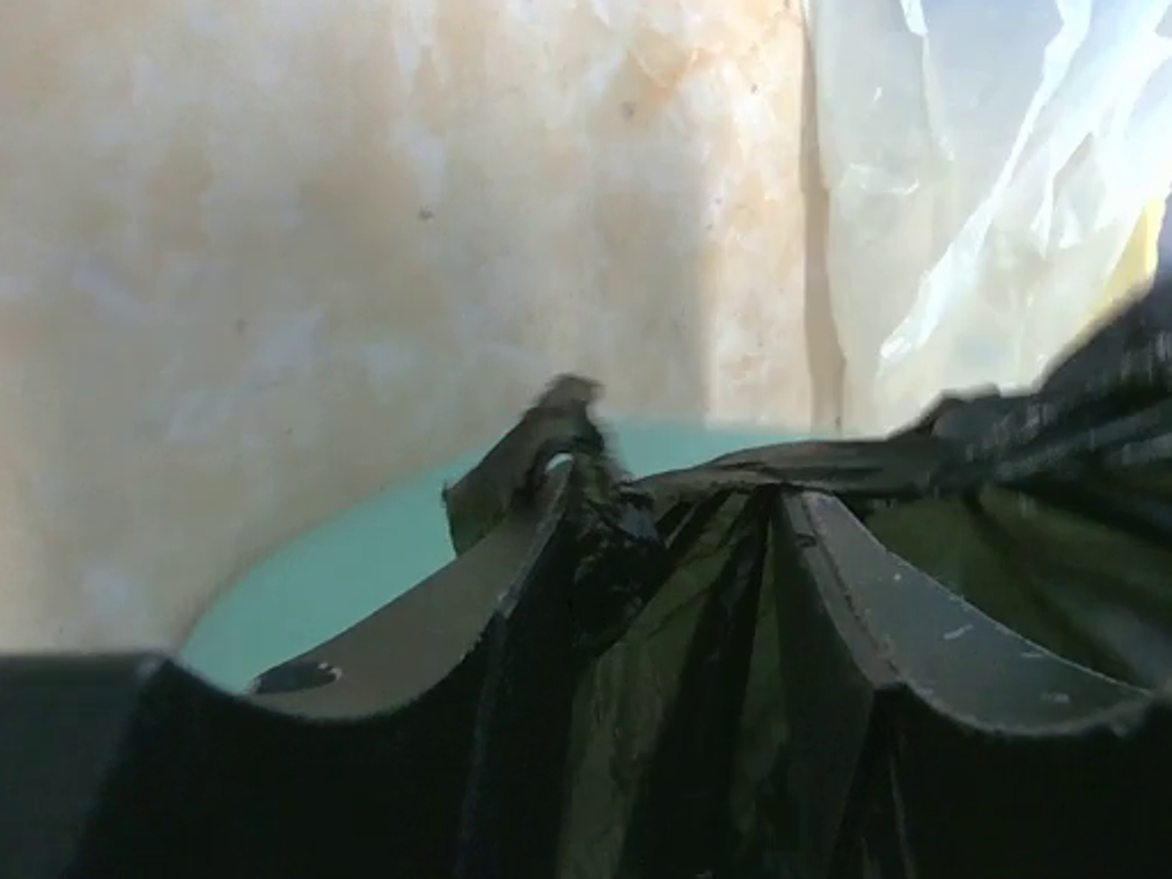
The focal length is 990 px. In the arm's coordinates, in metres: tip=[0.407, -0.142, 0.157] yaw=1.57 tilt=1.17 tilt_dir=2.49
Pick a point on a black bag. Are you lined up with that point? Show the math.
Black bag: pixel (1090, 561)
Spot straight below the gripper: (189, 429)
Gap right in the image ≈ 0.045 m
Gap up in the image ≈ -0.013 m
Image right, in the arm's axes = (cos(yaw), sin(yaw)) = (cos(1.57), sin(1.57)) = (0.001, 1.000)
Image up, in the arm's axes = (-sin(yaw), cos(yaw)) = (-1.000, 0.001)
Move = gap right × image right + gap up × image up = 0.045 × (0.001, 1.000) + (-0.013) × (-1.000, 0.001) = (0.013, 0.045) m
Goal = tip + move = (0.407, -0.142) + (0.013, 0.045) = (0.420, -0.097) m
Distance to move = √(0.013² + 0.045²) = 0.047 m
Lined up (within 0.02 m)? 0.047 ≥ 0.02, so no
